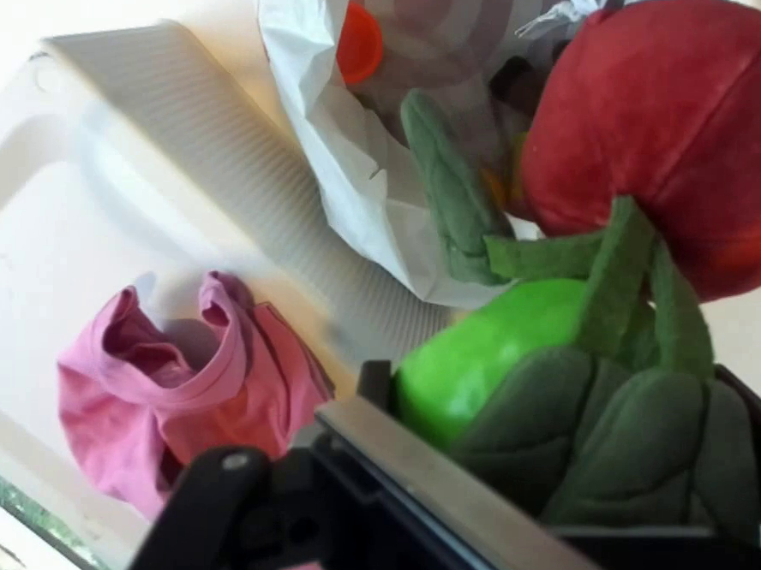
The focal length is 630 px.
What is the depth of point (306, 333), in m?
0.385
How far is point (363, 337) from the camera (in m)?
0.388
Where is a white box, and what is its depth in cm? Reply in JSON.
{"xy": [30, 246], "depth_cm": 37.9}
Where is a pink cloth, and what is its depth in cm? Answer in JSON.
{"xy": [236, 409], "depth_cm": 36.5}
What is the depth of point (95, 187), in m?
0.361
